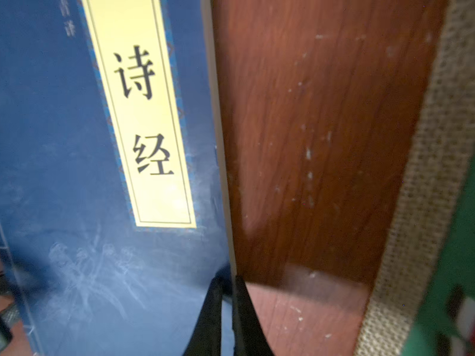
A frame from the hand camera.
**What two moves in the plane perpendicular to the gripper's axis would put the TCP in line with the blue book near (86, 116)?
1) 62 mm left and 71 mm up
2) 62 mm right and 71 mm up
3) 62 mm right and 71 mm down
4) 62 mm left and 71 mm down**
1

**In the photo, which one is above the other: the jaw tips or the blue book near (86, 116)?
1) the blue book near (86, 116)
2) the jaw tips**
1

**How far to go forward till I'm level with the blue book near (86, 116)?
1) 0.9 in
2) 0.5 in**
1

